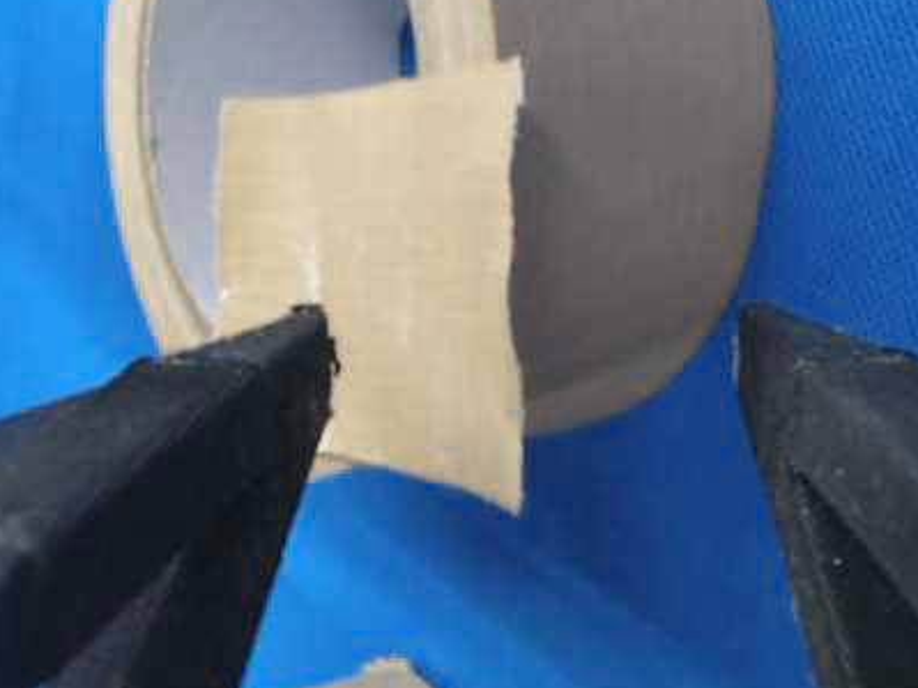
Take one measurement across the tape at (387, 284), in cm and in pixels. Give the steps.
Actual size ≈ 4.6 cm
Edges: (369, 88), (369, 463)
Apparent size = 463 - 88 = 375 px
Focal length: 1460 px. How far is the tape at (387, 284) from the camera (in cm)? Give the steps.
Distance from the camera = focal length × actual size / apparent size = 1460 × 4.6 / 375 = 17.9 cm
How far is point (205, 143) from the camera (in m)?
0.234
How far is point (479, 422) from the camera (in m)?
0.160
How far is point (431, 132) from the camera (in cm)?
16.9
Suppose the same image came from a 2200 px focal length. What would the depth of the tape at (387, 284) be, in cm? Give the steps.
Distance from the camera = focal length × actual size / apparent size = 2200 × 4.6 / 375 = 27.0 cm
